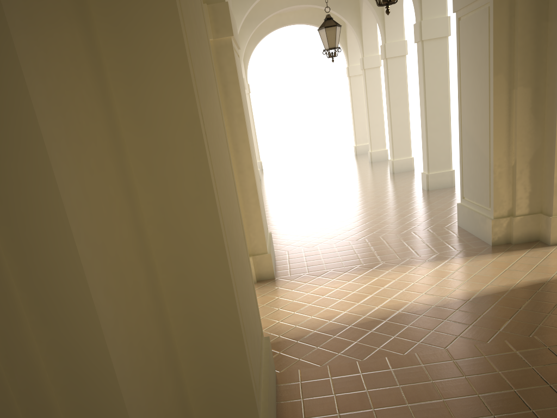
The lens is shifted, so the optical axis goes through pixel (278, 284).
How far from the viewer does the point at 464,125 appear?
26.6ft

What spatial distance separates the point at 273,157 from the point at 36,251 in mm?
28410

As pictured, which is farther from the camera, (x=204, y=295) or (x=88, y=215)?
(x=204, y=295)

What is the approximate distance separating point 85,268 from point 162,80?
49.8 inches

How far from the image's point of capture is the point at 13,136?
5.88 feet

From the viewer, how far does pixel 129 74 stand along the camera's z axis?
2.63 metres

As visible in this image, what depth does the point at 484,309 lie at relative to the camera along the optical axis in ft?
18.1

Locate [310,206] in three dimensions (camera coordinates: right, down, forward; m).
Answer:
(0.87, -2.16, 13.00)

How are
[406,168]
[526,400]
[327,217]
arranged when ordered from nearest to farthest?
[526,400]
[327,217]
[406,168]

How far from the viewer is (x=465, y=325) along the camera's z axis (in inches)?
207

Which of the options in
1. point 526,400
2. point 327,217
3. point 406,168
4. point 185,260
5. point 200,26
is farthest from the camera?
point 406,168

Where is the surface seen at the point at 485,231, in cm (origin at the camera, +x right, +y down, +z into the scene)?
(337, -88, 776)

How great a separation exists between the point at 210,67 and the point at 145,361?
7.58 feet

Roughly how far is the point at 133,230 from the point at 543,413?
3322mm

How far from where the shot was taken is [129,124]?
2722mm

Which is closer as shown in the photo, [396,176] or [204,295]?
[204,295]

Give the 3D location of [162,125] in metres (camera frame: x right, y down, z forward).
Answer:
(-0.66, -0.91, 2.72)

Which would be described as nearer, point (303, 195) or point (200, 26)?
point (200, 26)

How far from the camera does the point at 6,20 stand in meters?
1.66

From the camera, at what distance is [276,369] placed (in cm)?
498

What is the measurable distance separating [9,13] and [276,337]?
4.41 metres

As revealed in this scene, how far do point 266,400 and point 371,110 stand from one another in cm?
1765

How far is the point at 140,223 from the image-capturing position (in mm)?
2810
